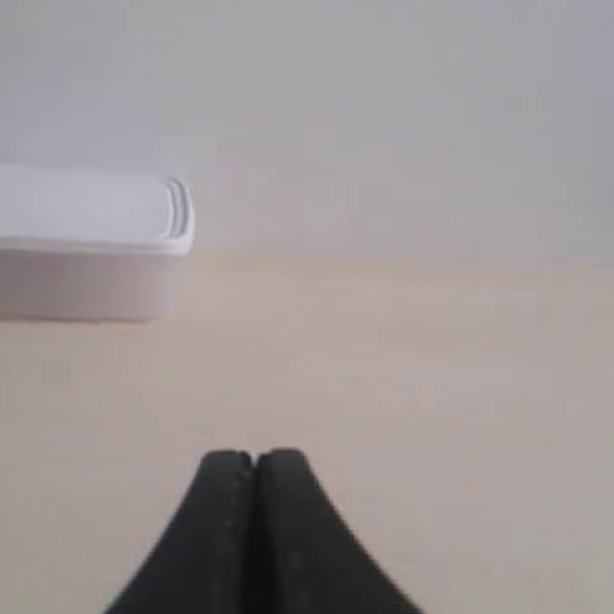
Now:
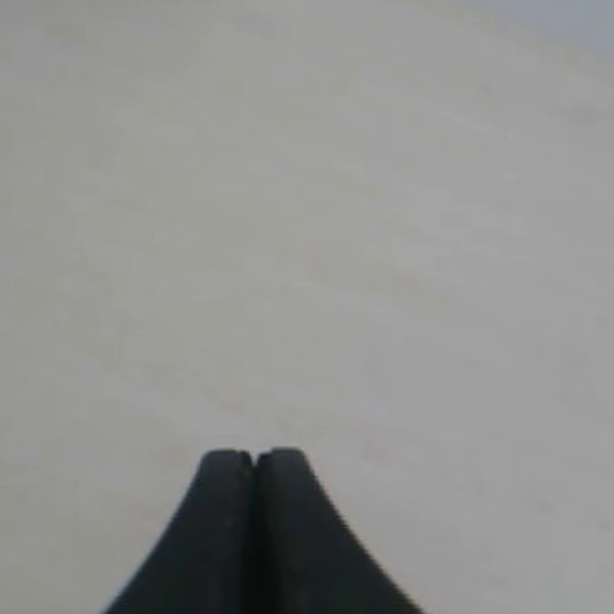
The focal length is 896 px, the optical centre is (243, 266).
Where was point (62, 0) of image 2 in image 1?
[12, 386]
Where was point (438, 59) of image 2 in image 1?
[365, 319]
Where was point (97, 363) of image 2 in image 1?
out of view
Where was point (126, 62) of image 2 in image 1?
[79, 427]
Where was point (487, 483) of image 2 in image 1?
out of view
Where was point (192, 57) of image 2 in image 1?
[138, 399]
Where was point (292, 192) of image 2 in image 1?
hidden
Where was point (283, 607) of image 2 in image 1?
on the gripper
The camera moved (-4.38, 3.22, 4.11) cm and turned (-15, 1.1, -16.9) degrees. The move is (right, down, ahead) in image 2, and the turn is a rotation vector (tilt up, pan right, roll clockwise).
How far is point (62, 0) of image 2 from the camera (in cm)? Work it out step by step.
Match in image 1: (12, 386)
Lens distortion: small
Corrected for the turn = (12, 386) rotated by (15, -1.1, 16.9) degrees = (1, 77)
Disparity in y = 77 − 0 = 77 px
Pixels from centre = 77 − 266 = -189 px
Depth = (focal length × move down − pixels from centre × move ahead) / disparity = (896 × 3.22 − (-189) × 4.11) / 77 = (2885.12 − (-776.79)) / 77 = 3661.91 / 77 = 47.6 cm
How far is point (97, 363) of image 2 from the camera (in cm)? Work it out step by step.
Match in image 1: out of view, so can't triangulate
Depth ≈ 32.0 cm
